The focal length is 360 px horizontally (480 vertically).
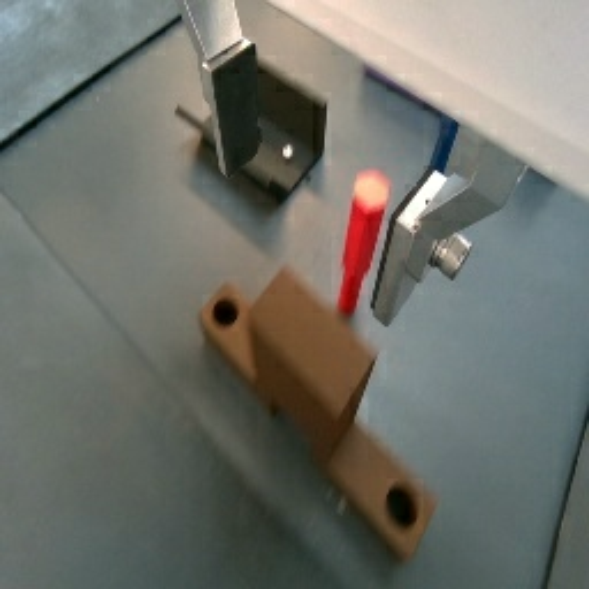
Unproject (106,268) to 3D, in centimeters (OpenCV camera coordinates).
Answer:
(-16.0, -1.7, 31.5)

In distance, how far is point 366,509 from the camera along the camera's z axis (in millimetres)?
208

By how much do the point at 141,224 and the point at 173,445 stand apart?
176mm

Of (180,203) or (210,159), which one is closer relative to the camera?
(180,203)

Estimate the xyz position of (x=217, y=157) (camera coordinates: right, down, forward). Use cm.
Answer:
(-7.3, -10.6, 37.2)

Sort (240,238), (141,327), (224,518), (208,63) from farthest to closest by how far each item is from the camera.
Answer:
1. (240,238)
2. (141,327)
3. (224,518)
4. (208,63)

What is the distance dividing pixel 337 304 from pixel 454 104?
23.6 cm

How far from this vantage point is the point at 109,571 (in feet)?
0.519

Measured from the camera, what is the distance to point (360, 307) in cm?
29.9

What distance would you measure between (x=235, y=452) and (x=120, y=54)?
395mm

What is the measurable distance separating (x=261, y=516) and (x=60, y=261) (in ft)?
0.805

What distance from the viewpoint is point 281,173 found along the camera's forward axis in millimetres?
352

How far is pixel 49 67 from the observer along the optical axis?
398 mm

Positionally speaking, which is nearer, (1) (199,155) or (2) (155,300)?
(2) (155,300)

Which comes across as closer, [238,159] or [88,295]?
[238,159]

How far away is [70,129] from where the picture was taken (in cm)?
39.1

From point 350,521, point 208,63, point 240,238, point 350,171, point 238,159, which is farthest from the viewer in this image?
point 350,171

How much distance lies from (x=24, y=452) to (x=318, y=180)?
11.12 inches

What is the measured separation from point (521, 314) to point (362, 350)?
0.201 m

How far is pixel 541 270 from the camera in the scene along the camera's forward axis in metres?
0.314

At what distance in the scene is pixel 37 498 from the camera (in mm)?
165

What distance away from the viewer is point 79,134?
0.387 metres

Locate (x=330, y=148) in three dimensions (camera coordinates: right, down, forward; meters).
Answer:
(0.044, -0.115, 0.377)
